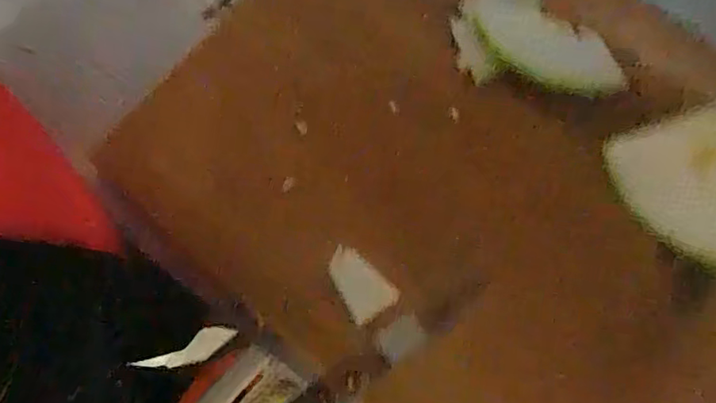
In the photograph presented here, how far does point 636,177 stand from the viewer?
0.451m

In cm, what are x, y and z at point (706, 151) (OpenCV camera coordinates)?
(25.0, -3.5, 43.0)

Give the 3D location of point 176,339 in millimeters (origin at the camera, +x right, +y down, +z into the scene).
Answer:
(-145, 110, 454)

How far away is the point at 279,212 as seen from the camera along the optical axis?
1.594 ft

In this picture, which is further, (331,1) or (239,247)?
(331,1)

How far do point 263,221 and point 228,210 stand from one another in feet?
0.102

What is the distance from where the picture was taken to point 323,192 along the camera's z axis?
492 millimetres

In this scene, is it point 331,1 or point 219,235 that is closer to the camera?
point 219,235

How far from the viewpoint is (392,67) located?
520 millimetres

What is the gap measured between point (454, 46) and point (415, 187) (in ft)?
0.430

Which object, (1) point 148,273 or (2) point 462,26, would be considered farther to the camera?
(2) point 462,26

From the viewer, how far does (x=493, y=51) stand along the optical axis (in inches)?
20.26

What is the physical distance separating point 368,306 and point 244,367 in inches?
4.26

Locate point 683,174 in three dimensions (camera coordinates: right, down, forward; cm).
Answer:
(23.7, -2.0, 43.6)

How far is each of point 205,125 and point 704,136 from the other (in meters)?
0.390

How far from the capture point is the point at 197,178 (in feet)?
1.609

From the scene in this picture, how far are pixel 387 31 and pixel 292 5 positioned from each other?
0.091 metres

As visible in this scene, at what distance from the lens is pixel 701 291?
0.478 metres

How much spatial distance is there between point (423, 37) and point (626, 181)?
8.14 inches

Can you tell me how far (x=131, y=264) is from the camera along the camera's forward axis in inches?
18.12

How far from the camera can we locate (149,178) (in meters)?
0.485
